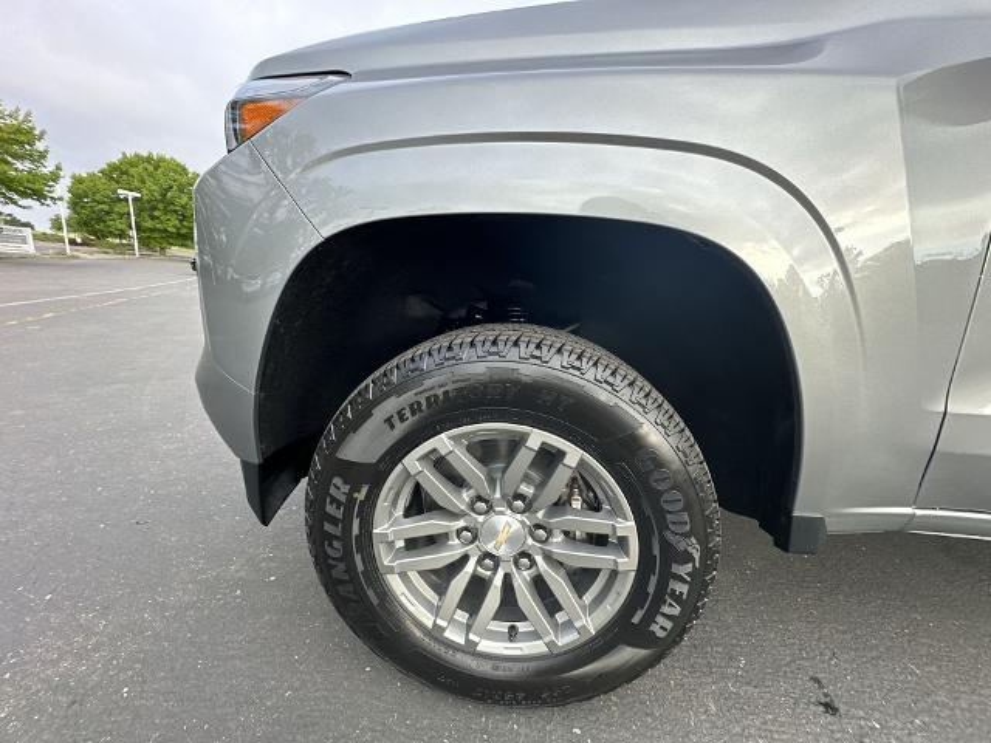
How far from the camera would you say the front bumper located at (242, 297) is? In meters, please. 1.199
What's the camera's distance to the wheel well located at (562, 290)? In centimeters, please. 140.4
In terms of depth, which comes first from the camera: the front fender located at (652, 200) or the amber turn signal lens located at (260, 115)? front fender
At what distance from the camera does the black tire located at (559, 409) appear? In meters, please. 1.109
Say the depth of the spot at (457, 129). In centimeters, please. 107.8
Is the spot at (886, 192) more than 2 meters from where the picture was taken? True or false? False
